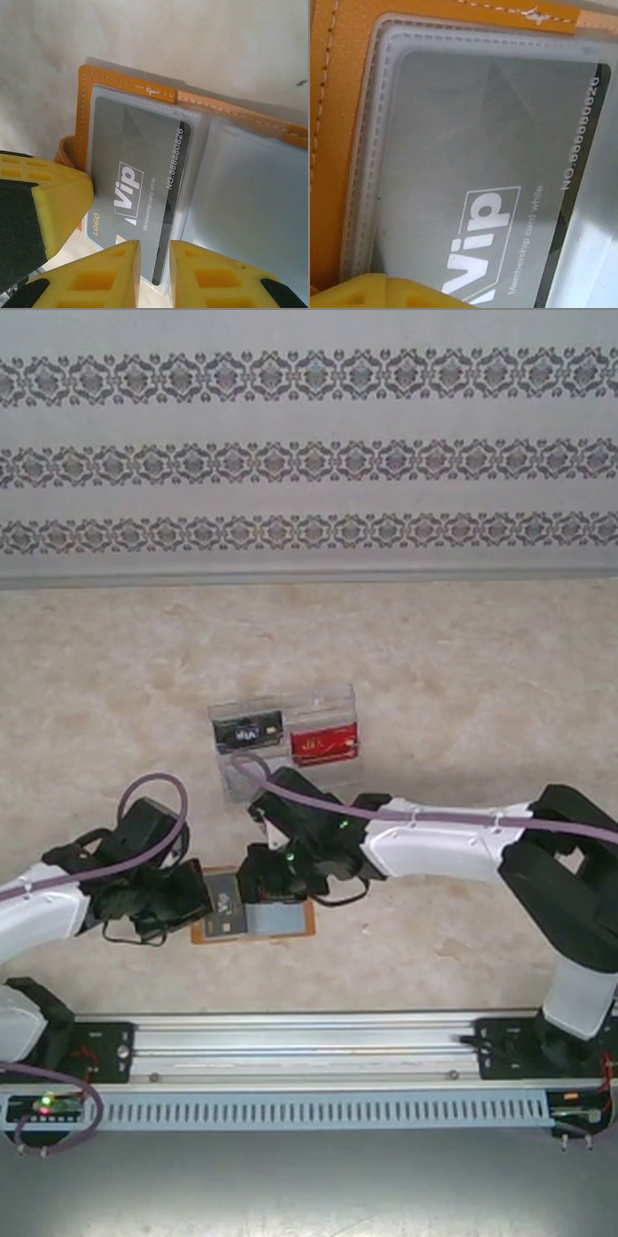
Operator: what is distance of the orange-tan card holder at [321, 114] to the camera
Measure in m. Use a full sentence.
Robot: The distance from the camera to the orange-tan card holder at [321, 114] is 0.076 meters.
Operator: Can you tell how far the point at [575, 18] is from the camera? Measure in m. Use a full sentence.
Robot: The distance between the lens and the point at [575, 18] is 0.104 meters.
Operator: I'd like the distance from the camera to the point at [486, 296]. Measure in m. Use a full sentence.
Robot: Relative to the camera, the point at [486, 296] sits at a depth of 0.118 meters.
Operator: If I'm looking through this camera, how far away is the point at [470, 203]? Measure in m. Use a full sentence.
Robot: In camera coordinates, the point at [470, 203] has a depth of 0.102 meters.
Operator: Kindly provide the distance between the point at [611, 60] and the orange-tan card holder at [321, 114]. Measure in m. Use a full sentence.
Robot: A straight line from the point at [611, 60] to the orange-tan card holder at [321, 114] would be 0.068 meters long.
